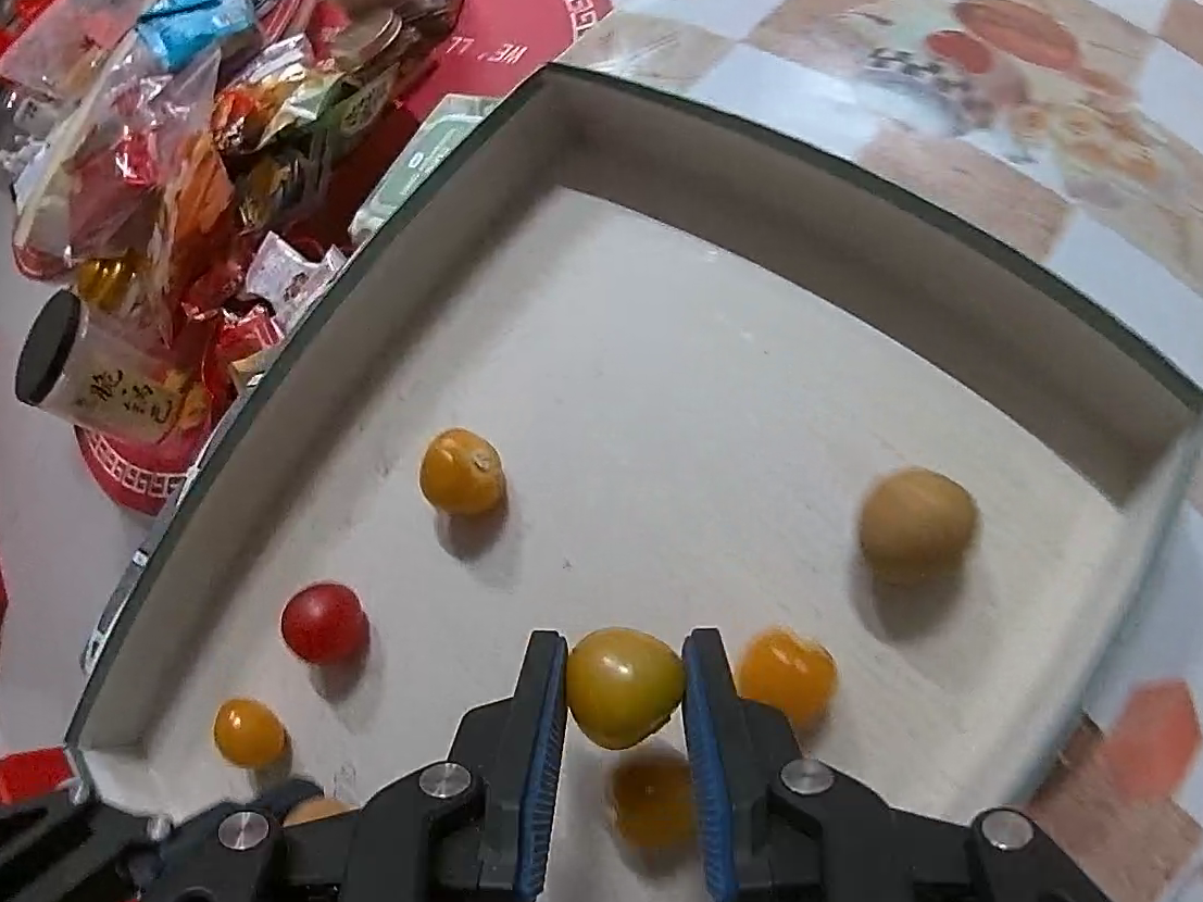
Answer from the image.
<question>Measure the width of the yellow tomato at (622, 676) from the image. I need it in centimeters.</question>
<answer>2.0 cm</answer>
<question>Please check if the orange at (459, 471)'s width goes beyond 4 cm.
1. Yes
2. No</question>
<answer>2</answer>
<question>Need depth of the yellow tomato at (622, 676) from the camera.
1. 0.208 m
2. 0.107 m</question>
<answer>2</answer>
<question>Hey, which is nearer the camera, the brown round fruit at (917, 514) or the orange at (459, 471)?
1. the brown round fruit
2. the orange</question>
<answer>1</answer>
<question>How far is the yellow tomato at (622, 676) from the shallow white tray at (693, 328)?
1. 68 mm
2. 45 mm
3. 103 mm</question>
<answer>3</answer>
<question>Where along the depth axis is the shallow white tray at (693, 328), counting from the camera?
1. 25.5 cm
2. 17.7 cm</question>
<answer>2</answer>
